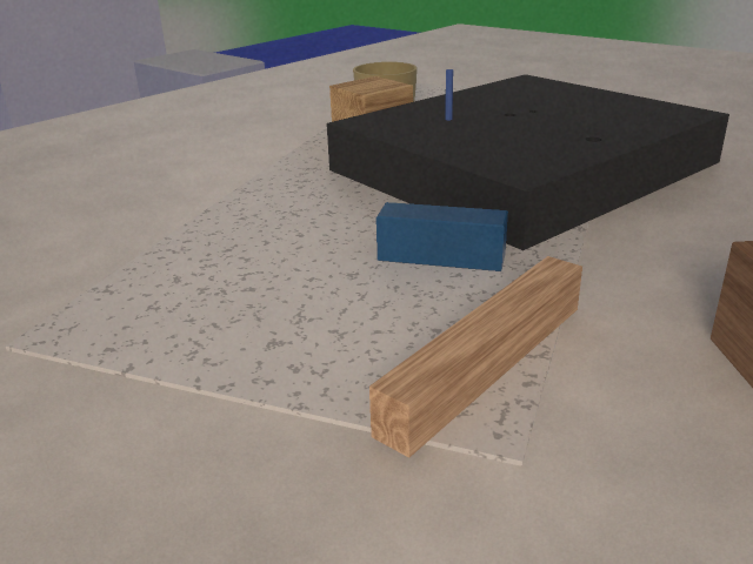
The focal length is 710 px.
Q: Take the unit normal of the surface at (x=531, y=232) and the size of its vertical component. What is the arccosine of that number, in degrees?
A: 90
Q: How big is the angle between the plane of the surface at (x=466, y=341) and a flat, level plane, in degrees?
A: 0
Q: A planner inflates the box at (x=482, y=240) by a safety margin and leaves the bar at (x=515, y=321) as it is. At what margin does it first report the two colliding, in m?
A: 0.034
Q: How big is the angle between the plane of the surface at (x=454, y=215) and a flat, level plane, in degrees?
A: 1
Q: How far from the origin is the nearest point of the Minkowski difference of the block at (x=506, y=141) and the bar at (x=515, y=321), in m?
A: 0.055
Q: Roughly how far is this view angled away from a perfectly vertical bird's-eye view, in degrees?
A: 62
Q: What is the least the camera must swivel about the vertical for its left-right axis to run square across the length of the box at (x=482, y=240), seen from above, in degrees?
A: 75
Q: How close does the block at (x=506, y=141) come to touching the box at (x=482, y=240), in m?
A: 0.011
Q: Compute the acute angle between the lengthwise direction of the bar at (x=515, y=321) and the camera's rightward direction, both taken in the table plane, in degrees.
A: 50
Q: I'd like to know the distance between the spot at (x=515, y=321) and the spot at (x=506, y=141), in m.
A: 0.204
